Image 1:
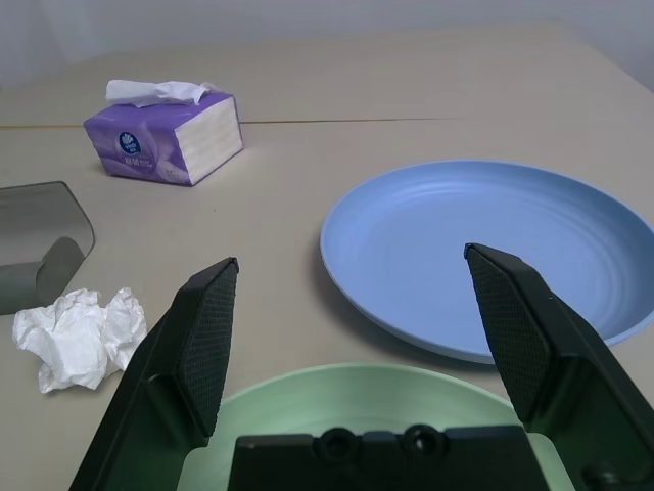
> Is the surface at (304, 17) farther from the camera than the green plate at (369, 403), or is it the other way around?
That's the surface at (304, 17).
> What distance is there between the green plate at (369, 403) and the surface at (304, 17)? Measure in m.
~0.973 metres
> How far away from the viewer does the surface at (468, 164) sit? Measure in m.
It's about 0.309 metres away.
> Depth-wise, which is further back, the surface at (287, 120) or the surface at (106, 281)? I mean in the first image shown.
the surface at (287, 120)
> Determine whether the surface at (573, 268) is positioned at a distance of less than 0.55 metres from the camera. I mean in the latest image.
Yes
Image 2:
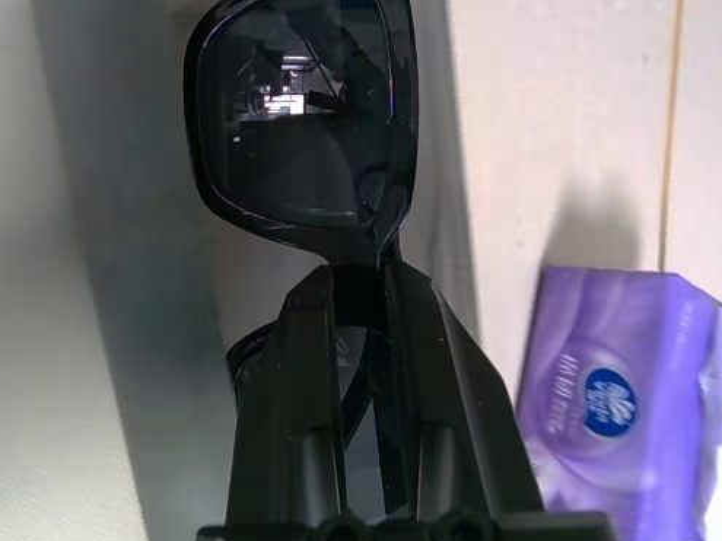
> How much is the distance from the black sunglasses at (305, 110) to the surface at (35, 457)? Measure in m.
0.104 metres or so.
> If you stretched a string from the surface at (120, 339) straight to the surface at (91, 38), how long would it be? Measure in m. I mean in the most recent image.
Straight line: 0.075 metres.
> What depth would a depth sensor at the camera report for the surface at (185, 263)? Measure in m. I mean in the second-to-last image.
It's about 0.289 metres away.
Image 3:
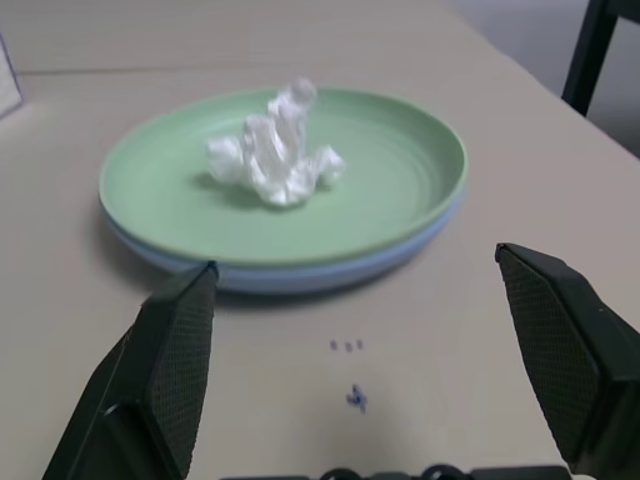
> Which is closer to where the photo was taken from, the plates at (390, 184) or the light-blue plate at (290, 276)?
Pretty sure it's the light-blue plate.
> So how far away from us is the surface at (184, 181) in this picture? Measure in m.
The camera is 0.294 metres from the surface at (184, 181).
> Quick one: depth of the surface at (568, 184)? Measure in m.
I'd estimate 0.317 metres.
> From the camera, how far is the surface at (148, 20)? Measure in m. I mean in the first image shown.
I'd say 0.998 metres.
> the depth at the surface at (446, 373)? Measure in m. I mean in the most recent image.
Estimated at 0.193 metres.
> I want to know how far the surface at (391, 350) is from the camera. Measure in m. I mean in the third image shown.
Roughly 0.203 metres.
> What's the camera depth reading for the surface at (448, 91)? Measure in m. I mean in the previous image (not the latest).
Close to 0.150 metres.
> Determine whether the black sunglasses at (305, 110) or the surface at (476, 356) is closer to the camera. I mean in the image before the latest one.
The surface at (476, 356) is closest.
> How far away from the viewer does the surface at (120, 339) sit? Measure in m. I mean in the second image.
I'd estimate 0.140 metres.
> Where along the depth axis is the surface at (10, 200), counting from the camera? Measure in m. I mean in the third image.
It's about 0.289 metres away.
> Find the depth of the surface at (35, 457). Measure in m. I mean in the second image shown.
Somewhere near 0.132 metres.
